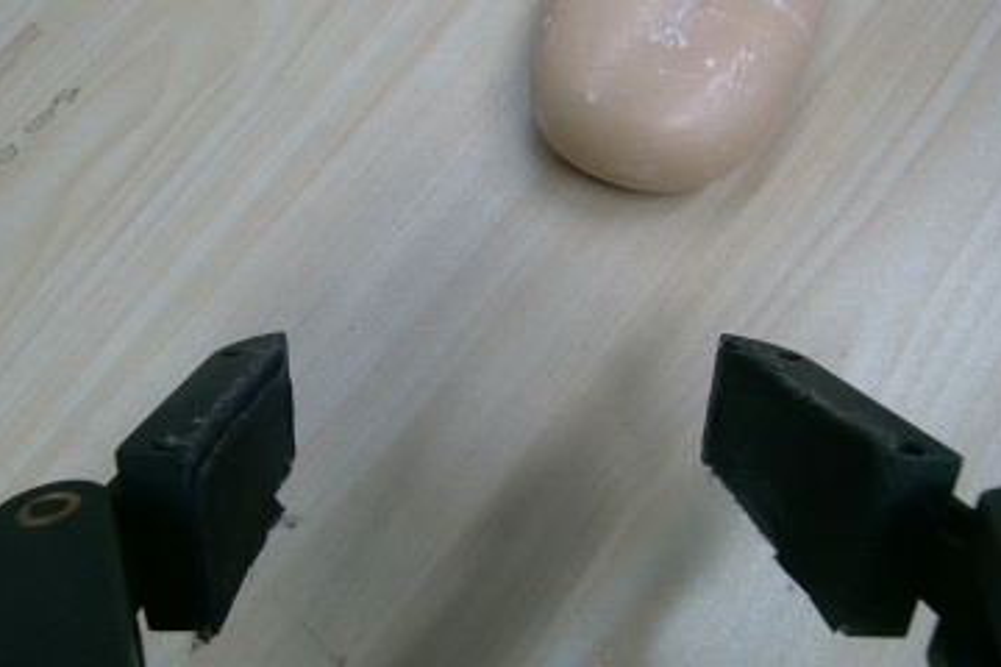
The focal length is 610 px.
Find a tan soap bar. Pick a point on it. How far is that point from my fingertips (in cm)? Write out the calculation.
Where the fingertips would meet: pixel (499, 373), depth ~ 11.4 cm
Tan soap bar: pixel (663, 76), depth ~ 11.9 cm
Ahead = object depth - fingertip depth = 11.9 - 11.4 = 0.5 cm
Right of the fingertips ~ 3.3 cm
Down from the fingertips ~ -5.9 cm
Total distance = sqrt(ahead**2 + right**2 + down**2) = sqrt(0.5**2 + 3.3**2 + (-5.9)**2) = 6.8 cm
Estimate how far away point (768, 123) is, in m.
0.124
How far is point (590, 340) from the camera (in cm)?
13.5
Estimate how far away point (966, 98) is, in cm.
13.7
